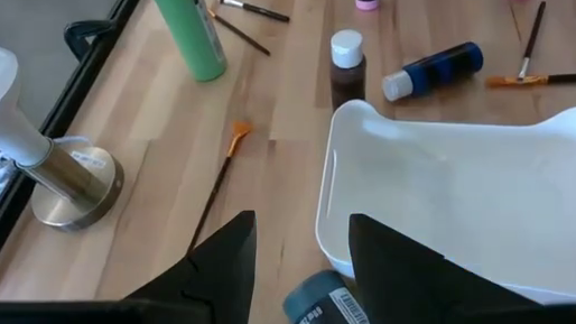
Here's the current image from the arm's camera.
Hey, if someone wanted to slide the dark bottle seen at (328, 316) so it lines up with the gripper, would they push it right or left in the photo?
Left.

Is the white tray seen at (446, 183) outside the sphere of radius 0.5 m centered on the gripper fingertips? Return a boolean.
False

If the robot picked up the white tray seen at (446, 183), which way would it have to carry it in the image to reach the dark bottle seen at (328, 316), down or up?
Down.

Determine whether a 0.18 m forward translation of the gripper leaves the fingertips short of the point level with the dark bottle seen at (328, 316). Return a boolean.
False

